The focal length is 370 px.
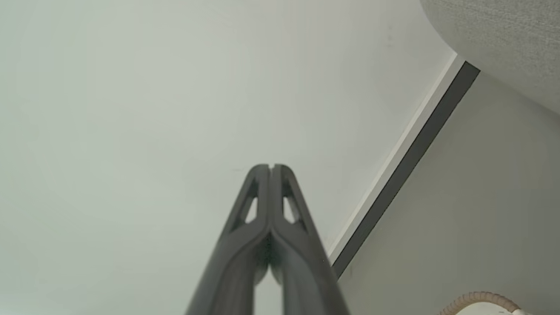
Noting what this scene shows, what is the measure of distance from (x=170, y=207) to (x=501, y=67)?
0.66 m

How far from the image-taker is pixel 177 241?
825 millimetres

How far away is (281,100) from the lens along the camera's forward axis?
2.229 ft

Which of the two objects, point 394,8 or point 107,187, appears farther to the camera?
point 107,187

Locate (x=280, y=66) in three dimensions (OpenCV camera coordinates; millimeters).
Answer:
(-1, -164, 647)

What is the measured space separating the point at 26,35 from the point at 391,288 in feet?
2.75

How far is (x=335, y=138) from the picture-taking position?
731 millimetres

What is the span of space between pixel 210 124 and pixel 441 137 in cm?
47.5

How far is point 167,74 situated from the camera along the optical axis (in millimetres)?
636

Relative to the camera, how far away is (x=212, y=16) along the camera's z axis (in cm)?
59.5

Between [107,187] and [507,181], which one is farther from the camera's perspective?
[107,187]

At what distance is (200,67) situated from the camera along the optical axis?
2.085 feet

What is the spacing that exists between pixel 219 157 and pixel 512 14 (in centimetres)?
56.6

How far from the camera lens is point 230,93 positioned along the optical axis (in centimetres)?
66.3

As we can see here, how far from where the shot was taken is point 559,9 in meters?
0.21

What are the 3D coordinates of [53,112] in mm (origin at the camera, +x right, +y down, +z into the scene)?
(-418, -83, 653)

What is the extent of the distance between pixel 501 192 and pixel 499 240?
3.10 inches

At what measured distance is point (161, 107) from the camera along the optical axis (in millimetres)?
666

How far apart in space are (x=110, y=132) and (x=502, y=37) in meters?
0.64

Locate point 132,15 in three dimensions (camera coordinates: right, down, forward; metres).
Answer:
(-0.242, -0.233, 0.582)

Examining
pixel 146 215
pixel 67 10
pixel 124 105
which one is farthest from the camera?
pixel 146 215

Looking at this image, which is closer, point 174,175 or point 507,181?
point 507,181

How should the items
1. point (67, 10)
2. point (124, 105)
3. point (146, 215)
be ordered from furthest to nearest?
point (146, 215)
point (124, 105)
point (67, 10)
